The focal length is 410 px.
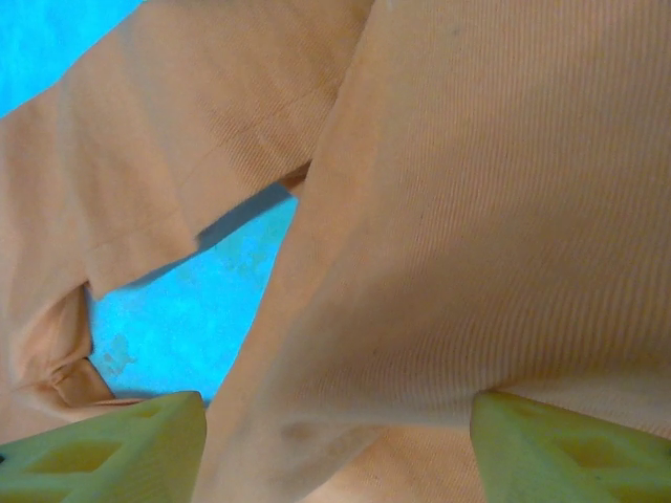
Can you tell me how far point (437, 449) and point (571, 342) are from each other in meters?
0.099

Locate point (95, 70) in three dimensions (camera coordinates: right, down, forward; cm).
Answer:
(-14.3, -11.1, 24.3)

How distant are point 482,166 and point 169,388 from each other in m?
0.258

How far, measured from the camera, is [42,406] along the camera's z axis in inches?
12.18

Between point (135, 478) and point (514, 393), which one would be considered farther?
point (514, 393)

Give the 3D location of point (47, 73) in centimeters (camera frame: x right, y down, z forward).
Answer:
(-21.5, -13.6, 30.4)

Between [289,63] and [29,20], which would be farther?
[29,20]

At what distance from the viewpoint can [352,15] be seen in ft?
0.550

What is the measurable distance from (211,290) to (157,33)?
138mm

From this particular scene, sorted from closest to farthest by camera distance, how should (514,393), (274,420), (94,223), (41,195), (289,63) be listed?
(514,393) < (274,420) < (289,63) < (94,223) < (41,195)

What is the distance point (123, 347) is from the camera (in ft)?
0.993

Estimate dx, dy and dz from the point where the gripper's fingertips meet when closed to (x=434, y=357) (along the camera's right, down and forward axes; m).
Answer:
(0.023, -0.011, 0.005)

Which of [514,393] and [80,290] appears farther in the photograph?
[80,290]

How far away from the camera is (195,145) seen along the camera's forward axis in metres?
0.194

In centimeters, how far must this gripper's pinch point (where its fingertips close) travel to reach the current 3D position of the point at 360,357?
2.1

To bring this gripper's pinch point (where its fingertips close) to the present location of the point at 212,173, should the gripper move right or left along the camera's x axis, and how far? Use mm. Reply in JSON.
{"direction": "left", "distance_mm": 58}

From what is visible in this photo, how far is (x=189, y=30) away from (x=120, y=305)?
0.199 meters

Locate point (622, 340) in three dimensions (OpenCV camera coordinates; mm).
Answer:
(56, 16, 80)

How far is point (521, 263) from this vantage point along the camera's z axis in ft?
0.305

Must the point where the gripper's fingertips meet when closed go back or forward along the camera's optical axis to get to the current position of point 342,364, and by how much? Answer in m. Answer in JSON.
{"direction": "forward", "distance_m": 0.021}

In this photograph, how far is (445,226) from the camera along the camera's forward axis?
10.6 cm

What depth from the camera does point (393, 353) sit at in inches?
4.16

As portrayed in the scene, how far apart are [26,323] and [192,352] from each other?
14.5cm

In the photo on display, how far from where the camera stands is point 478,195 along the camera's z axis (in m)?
0.102

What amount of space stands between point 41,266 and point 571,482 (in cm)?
35.1

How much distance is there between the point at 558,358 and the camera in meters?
0.085

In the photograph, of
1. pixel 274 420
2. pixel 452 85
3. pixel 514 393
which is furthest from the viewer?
pixel 274 420
